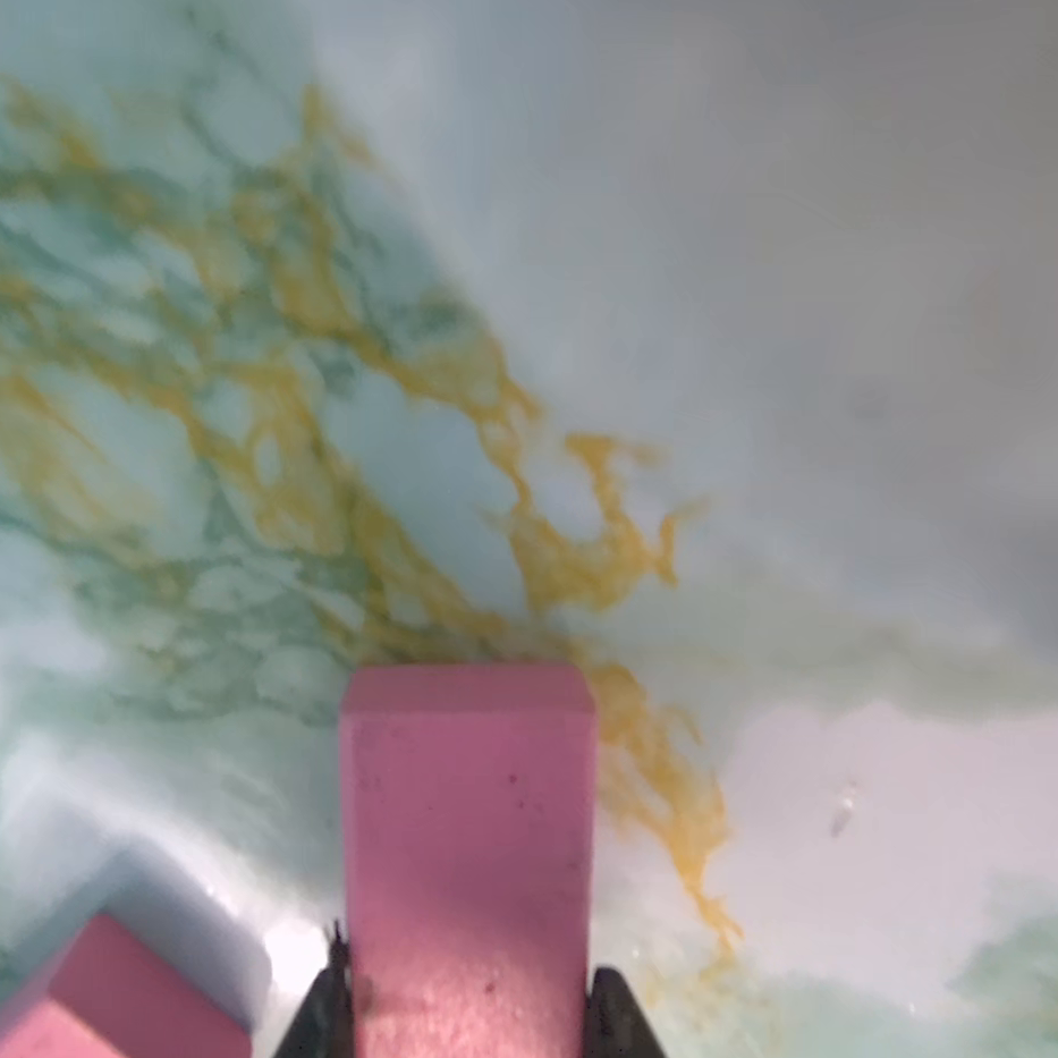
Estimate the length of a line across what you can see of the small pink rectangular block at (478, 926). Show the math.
Real size ≈ 2.6 cm
Endpoints: (351, 929), (587, 925)
Size in pixels = √((587 − 351)² + (929 − 925)²) = 236 px
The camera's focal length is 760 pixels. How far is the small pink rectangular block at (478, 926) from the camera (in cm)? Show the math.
Distance = focal length × real size ÷ size in pixels = 760 × 2.6 ÷ 236 = 8.4 cm
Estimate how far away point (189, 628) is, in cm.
9.2
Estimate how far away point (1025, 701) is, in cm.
10.2
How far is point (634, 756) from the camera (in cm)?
9.9
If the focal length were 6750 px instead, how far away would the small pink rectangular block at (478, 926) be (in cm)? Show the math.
Distance = focal length × real size ÷ size in pixels = 6750 × 2.6 ÷ 236 = 74.4 cm
